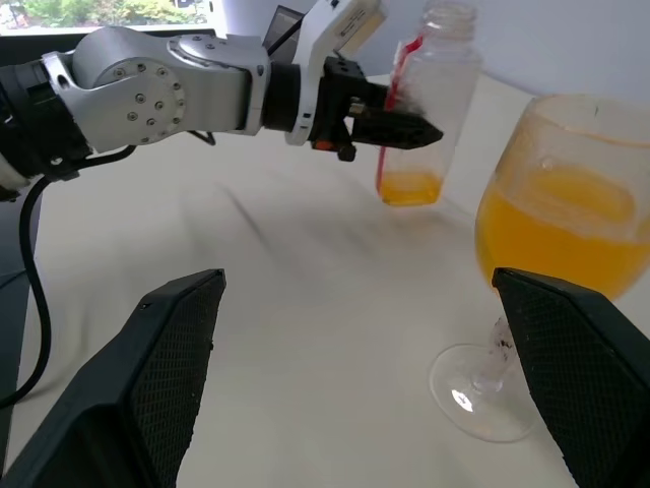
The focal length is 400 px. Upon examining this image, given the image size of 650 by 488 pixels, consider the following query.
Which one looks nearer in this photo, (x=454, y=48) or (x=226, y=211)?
(x=454, y=48)

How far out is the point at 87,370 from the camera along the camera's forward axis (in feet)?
0.200

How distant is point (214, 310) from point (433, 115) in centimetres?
26.6

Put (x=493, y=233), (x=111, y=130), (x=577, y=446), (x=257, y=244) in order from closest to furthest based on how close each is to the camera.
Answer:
(x=577, y=446), (x=493, y=233), (x=111, y=130), (x=257, y=244)

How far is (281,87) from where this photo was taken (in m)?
0.271

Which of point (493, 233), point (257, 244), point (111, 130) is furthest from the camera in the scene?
point (257, 244)

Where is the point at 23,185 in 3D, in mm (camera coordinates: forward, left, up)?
(245, 184, 36)

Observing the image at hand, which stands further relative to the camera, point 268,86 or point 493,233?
point 268,86

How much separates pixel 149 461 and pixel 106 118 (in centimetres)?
22.4

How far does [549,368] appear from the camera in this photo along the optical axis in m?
0.081

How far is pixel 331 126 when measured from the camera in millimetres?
301

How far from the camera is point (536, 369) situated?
0.086m

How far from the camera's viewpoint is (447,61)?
281 millimetres

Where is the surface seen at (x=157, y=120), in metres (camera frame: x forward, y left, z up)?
(0.248, 0.102, 0.077)

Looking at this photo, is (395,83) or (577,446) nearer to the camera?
(577,446)

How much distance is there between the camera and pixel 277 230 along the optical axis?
375 millimetres

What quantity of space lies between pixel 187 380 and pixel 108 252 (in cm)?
31.5

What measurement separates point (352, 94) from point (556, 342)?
0.801 feet

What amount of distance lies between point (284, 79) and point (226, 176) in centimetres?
20.0

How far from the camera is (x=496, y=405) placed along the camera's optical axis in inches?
9.41

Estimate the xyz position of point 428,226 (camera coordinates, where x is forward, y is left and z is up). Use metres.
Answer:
(0.383, -0.101, 0.017)

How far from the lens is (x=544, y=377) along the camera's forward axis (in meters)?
0.082

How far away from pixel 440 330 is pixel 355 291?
6.9 cm
